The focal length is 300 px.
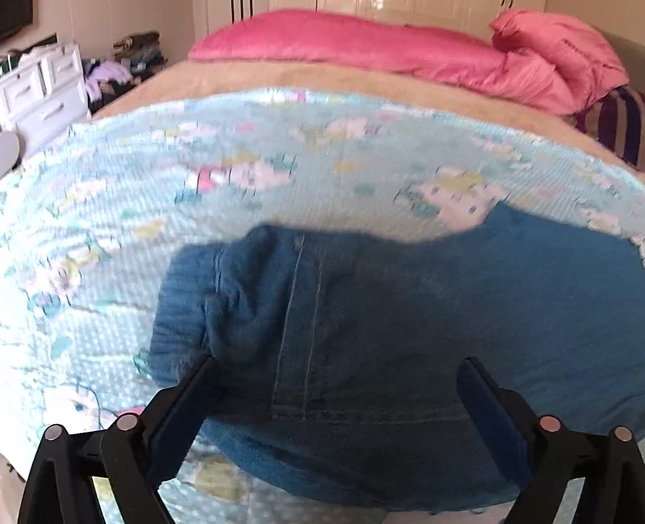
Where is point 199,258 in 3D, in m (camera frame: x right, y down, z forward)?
(-0.064, -0.002, 0.148)

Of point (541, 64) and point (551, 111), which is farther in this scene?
point (551, 111)

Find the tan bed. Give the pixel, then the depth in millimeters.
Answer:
(224, 81), 643 millimeters

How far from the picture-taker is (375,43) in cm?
72.4

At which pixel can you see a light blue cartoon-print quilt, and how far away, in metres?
(194, 189), 0.288 metres

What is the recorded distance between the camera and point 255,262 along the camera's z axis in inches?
5.94

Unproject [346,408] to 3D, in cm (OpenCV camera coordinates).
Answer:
(1.0, 6.4, 12.1)

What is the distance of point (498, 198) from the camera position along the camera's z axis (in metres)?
0.287

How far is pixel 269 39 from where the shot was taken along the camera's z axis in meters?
0.838

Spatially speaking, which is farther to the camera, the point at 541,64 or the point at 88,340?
the point at 541,64

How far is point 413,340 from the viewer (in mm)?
152

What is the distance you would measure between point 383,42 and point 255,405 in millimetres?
965

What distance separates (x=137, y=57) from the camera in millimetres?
1451

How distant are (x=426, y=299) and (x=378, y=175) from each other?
0.174m

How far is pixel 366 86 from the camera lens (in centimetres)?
58.2

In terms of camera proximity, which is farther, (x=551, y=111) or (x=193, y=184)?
(x=551, y=111)

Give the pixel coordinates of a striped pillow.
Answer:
[632,130]

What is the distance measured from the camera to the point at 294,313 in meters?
0.141

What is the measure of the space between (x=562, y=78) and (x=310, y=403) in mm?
1161

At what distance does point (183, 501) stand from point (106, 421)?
0.227 feet
